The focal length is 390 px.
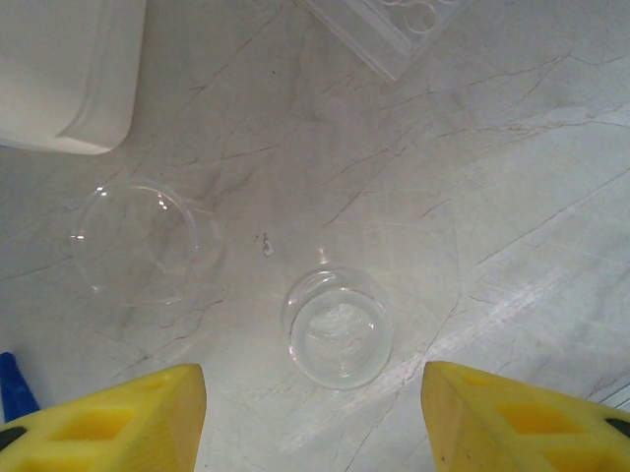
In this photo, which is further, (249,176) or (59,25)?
(249,176)

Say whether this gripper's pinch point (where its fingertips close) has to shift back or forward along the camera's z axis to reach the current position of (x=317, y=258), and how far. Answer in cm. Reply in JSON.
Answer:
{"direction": "forward", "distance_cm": 11.3}

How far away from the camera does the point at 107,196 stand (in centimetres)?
20.6

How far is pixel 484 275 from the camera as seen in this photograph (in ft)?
0.67

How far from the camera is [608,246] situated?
204 mm

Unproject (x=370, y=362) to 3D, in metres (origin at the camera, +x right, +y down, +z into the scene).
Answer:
(0.033, 0.066, 0.205)

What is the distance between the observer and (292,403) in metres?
0.21

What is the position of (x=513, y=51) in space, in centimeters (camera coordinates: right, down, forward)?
(10.9, -9.9, 20.4)

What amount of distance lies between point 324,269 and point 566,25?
0.603 ft

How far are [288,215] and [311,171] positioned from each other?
0.03m

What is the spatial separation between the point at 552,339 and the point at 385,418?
99mm

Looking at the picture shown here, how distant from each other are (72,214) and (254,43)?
13.4cm

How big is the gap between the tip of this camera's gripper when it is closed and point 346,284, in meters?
0.12

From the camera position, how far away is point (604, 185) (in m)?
0.20

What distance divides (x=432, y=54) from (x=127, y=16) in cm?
15.7

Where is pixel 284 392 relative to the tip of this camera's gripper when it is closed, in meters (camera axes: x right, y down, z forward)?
(-0.014, 0.048, 0.113)

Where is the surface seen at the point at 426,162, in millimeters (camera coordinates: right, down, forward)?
(62, -40, 205)

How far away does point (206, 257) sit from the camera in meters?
0.21

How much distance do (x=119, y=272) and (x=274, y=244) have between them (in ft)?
0.28

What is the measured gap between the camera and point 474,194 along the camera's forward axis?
0.20 metres

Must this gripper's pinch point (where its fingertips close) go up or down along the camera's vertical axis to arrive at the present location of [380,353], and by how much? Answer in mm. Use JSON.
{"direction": "down", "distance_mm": 27}

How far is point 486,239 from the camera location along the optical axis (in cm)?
20.5

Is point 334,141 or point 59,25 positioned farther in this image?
point 334,141

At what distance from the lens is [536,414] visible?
2.73 inches
